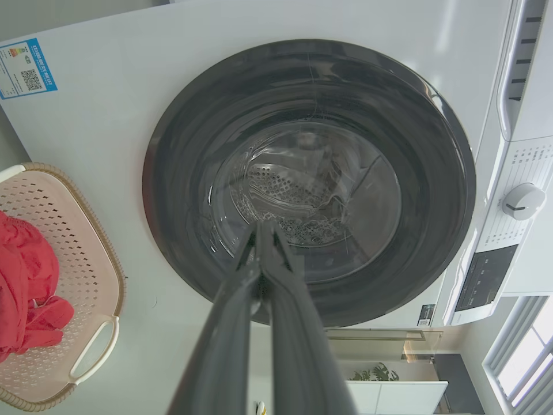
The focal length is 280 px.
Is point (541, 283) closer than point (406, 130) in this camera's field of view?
No

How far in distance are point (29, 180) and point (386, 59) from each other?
19.14 inches

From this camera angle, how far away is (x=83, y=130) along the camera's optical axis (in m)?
0.413

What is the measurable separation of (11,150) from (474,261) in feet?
2.728

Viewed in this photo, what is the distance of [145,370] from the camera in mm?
794

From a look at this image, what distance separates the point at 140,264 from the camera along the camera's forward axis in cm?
54.7

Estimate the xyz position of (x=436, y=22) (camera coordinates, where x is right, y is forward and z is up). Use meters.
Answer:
(0.184, 0.332, 0.212)

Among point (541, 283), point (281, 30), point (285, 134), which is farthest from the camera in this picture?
point (541, 283)

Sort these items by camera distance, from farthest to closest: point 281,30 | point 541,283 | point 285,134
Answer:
point 541,283 > point 285,134 > point 281,30

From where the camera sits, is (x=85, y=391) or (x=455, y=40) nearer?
(x=455, y=40)

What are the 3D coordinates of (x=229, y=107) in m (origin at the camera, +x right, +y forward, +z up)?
(-0.061, 0.367, 0.130)

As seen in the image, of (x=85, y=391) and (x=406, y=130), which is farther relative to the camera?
(x=85, y=391)

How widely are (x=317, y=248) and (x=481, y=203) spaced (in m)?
0.266

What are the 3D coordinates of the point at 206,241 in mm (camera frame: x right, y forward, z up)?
(-124, 491, -60)

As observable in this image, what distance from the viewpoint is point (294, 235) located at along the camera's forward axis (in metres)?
0.523

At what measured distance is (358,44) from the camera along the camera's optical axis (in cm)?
34.4

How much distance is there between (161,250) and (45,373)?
243mm

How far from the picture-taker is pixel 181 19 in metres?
0.341

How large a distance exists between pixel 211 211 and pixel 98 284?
0.808 ft

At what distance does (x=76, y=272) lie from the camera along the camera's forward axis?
0.465 meters

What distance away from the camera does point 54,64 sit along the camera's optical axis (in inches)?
14.52

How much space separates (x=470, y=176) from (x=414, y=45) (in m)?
0.179

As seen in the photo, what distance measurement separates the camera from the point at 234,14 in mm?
336
